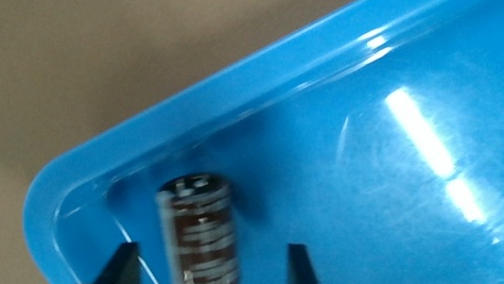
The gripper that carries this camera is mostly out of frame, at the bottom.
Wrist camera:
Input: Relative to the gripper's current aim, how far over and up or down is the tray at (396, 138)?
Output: Right 76 millimetres; up 55 millimetres
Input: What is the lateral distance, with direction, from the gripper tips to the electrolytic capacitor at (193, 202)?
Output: Left 7 millimetres
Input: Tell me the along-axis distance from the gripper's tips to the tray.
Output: 10 millimetres
